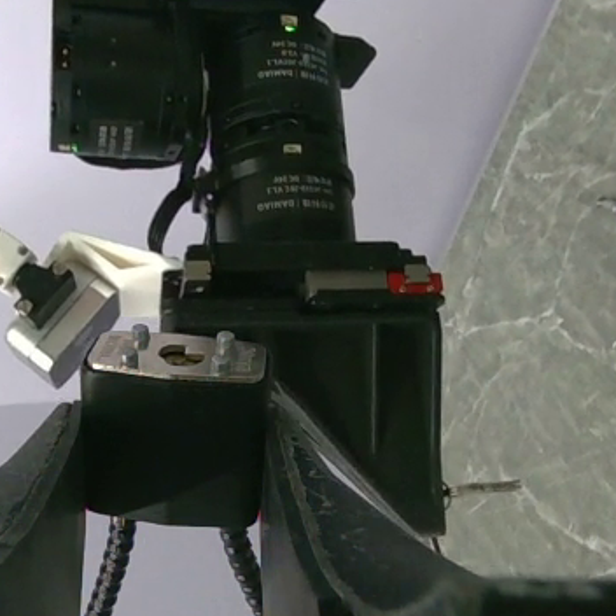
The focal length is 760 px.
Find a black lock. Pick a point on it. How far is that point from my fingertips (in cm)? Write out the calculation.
Where the fingertips would meet: at (186, 424), depth ≈ 14.9 cm
Black lock: at (174, 387), depth ≈ 12.9 cm
Forward = object depth - fingertip depth = 12.9 - 14.9 = -2.0 cm
Right of the fingertips ≈ -0.1 cm
Down from the fingertips ≈ -0.9 cm
Straight-line distance = √(forward² + right² + down²) = √((-2.0)² + (-0.1)² + (-0.9)²) = 2.2 cm
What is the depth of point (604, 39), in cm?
63.4
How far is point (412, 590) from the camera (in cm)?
6.8
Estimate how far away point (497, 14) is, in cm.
73.1
